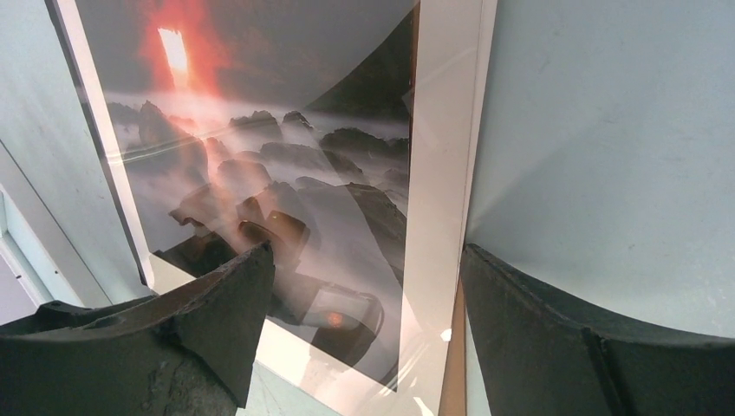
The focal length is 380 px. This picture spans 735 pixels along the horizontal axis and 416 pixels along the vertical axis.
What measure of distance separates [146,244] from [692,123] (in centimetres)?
38.4

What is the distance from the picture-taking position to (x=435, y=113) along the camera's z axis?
138mm

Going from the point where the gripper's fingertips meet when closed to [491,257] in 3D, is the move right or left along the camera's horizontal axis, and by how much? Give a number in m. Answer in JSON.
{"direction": "right", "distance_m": 0.041}

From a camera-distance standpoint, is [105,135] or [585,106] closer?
[585,106]

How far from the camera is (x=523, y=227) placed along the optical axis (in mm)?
135

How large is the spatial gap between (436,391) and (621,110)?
15.5 cm

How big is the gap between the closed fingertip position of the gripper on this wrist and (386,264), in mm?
33

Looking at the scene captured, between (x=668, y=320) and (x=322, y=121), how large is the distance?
0.15 meters

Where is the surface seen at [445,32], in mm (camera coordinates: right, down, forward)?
(25, -59, 125)

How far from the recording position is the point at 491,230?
0.14 m

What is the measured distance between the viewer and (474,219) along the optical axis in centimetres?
14.5

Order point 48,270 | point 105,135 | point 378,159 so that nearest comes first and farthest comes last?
point 378,159
point 105,135
point 48,270

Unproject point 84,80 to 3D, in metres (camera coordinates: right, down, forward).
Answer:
(-0.224, -0.100, 0.289)

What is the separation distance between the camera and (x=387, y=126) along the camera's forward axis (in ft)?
0.50

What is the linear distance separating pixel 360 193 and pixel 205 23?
119 mm

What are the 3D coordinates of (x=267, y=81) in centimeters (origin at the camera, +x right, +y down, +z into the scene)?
(-5.0, -6.1, 17.9)

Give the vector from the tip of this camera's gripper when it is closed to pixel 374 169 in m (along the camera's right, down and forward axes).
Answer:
(0.003, -0.034, 0.013)

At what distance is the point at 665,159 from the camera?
104 mm

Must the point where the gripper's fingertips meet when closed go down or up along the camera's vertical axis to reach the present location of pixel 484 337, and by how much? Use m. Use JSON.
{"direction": "down", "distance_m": 0.025}

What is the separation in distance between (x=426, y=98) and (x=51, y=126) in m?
0.41

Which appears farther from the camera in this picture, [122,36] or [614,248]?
[122,36]

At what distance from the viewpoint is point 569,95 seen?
0.11m

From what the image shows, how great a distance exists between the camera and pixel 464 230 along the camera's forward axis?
0.15 m

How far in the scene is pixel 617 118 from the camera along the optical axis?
0.352 ft

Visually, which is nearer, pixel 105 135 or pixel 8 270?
pixel 105 135

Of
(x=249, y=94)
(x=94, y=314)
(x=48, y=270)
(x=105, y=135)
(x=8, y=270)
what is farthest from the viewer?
(x=8, y=270)

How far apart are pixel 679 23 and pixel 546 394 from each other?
96 mm
